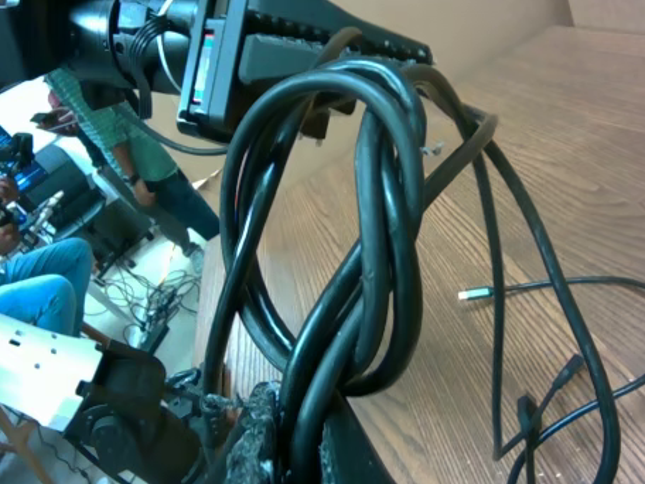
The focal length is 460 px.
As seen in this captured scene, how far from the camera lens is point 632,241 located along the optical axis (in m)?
0.419

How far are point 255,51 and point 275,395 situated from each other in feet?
0.503

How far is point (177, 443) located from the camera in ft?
1.416

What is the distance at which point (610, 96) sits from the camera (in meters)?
0.605

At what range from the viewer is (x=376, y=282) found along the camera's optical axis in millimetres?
80

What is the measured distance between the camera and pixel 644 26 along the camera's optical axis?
0.686m

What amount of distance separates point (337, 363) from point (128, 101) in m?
0.250

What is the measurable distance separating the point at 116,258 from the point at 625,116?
366.9cm

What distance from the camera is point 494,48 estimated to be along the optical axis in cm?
91.9

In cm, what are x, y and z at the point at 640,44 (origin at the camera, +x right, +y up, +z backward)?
(45.7, 28.4, -66.4)

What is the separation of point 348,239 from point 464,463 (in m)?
0.373

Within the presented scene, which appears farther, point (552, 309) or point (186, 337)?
point (186, 337)

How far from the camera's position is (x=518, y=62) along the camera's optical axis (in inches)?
32.64

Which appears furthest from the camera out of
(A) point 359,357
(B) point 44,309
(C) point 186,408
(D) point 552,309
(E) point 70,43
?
(B) point 44,309

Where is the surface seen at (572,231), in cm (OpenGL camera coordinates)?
(25.1, 1.1, -46.5)

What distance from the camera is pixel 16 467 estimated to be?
223.0 cm

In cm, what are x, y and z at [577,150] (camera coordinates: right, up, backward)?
(30.8, 11.0, -55.8)

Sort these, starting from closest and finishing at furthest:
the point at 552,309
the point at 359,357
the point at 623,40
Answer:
the point at 359,357 < the point at 552,309 < the point at 623,40

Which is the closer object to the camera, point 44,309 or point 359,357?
point 359,357

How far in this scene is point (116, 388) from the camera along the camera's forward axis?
0.394 m

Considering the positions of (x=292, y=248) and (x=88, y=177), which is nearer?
(x=292, y=248)

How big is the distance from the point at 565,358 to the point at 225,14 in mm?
350

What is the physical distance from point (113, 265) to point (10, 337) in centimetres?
354.3
